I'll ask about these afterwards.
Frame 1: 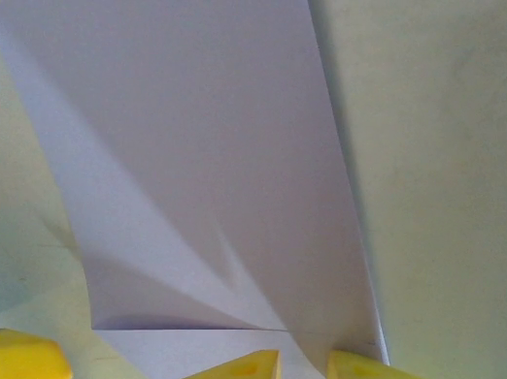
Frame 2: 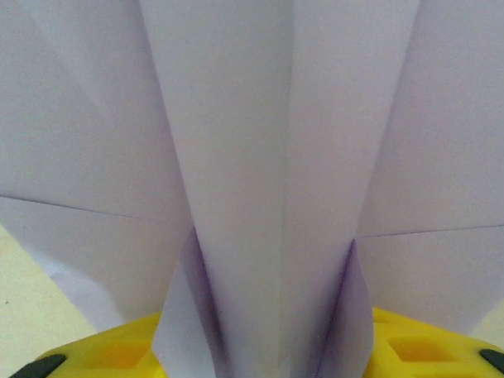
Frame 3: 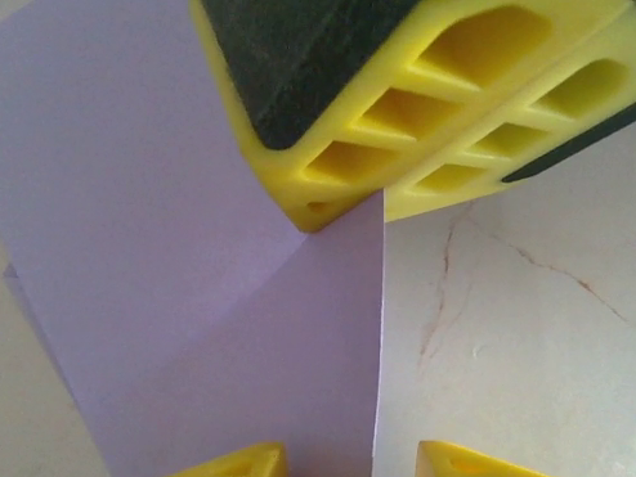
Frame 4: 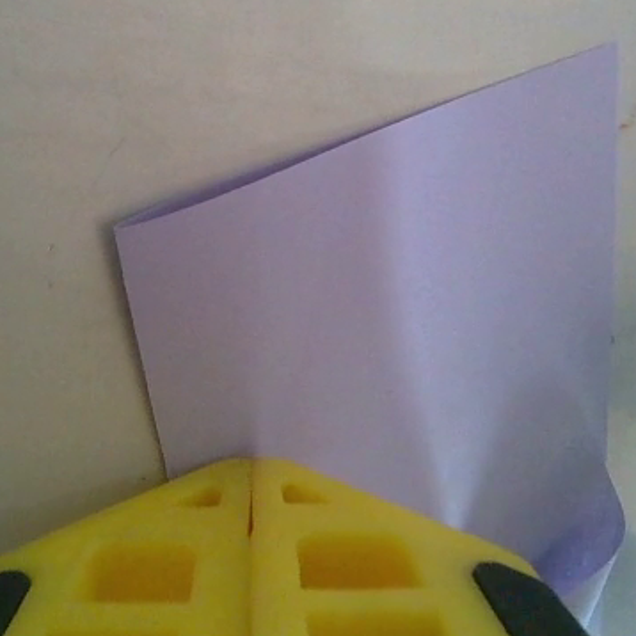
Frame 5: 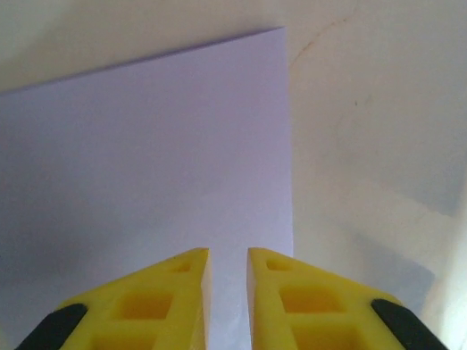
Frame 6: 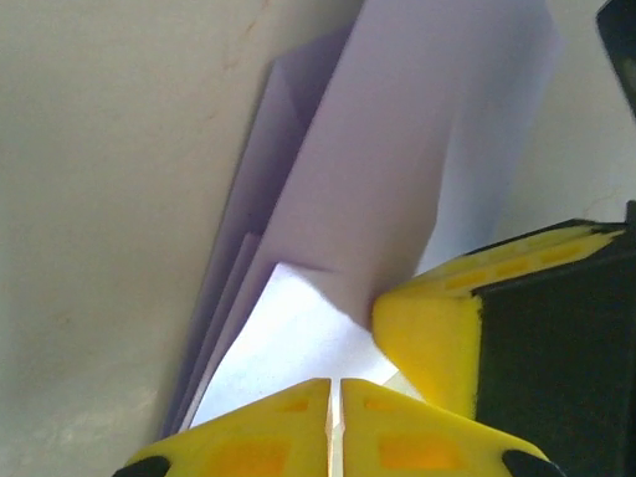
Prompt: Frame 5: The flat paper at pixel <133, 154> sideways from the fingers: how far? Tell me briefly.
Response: For the flat paper at pixel <133, 154>: 0.026 m left.

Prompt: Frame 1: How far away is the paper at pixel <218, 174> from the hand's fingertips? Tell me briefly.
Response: The gap is 0.052 m.

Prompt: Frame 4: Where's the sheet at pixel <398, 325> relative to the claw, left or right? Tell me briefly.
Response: The sheet at pixel <398, 325>? right.

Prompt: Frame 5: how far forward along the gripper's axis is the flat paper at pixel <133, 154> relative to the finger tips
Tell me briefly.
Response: 0.015 m along the approach axis.

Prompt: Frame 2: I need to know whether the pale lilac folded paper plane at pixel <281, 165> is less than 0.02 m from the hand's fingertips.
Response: No.

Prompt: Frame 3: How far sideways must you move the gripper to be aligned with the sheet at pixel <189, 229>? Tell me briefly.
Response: Roughly 0.041 m left for the sheet at pixel <189, 229>.

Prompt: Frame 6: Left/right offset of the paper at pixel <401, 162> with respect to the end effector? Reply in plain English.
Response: 0.020 m right to line up with the paper at pixel <401, 162>.

